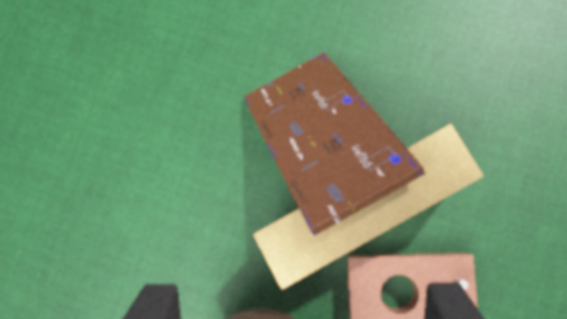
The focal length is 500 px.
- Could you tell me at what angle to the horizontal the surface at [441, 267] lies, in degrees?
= 0
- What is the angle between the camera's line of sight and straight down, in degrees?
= 10
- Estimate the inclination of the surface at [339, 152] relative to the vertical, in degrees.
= 52
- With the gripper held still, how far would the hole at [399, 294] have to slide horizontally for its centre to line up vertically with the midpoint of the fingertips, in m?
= 0.06
